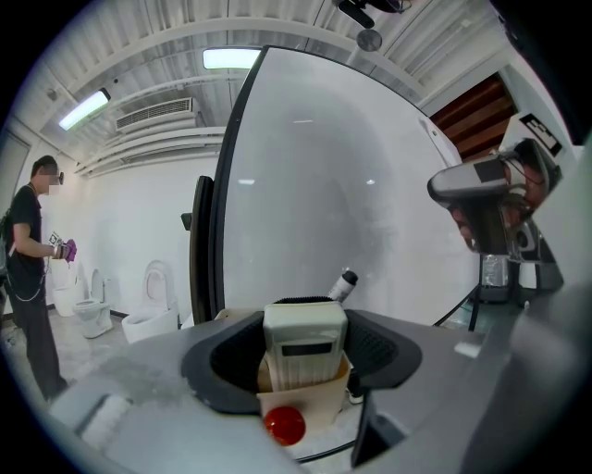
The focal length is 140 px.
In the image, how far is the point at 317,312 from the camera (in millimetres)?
95

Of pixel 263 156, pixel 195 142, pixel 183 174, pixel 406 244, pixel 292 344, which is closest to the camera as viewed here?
pixel 292 344

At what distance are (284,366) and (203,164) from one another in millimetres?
2445

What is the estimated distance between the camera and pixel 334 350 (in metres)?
0.093

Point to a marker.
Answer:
(344, 284)

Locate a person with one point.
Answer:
[29,269]

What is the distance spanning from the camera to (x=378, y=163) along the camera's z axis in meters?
0.257

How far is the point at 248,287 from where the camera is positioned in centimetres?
16.5

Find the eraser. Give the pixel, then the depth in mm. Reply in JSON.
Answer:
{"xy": [305, 343], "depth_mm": 90}

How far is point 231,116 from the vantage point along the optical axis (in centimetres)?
17.5

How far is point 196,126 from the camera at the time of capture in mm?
1346

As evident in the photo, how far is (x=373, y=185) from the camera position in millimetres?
245

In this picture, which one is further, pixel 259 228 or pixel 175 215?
pixel 175 215

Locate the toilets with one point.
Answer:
(152,306)

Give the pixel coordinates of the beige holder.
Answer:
(303,400)

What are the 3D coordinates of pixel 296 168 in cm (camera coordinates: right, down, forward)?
(-0.4, -11.0, 20.2)

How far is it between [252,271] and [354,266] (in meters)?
0.159

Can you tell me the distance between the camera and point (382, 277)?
23.6cm

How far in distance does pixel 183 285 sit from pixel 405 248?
2299mm

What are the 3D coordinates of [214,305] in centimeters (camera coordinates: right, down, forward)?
(-10.5, 8.3, 14.9)

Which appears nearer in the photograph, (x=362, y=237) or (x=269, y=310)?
(x=269, y=310)

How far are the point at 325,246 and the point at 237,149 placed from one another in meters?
0.196
